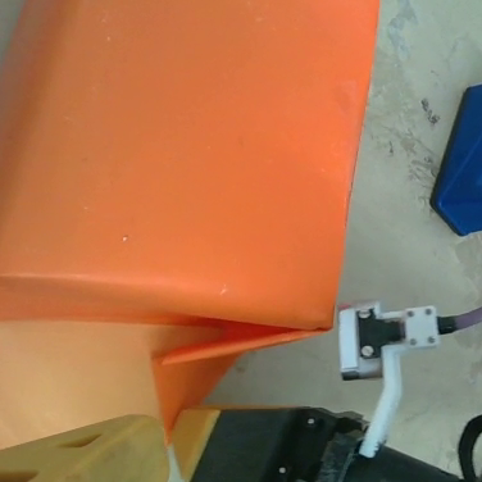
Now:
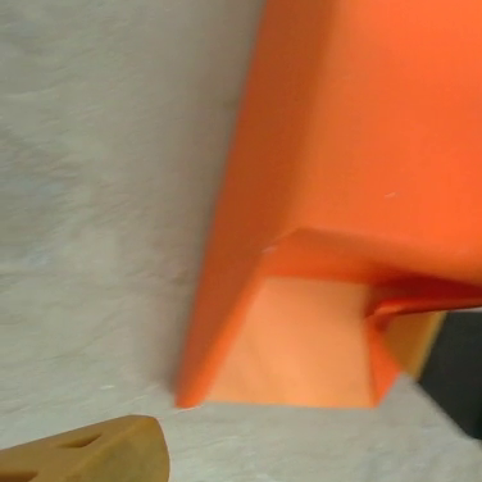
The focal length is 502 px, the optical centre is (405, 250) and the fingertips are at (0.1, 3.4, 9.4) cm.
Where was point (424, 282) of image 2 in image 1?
[208, 321]
